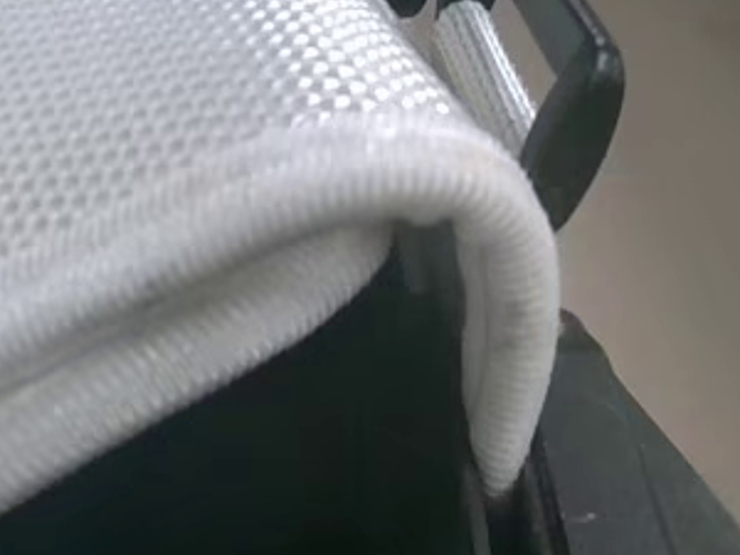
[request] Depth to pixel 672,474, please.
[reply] Roughly 3 in.
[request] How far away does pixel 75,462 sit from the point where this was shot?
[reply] Roughly 2 in.
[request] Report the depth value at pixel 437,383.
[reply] Roughly 3 in.
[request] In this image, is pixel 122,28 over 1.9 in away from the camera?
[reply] Yep.
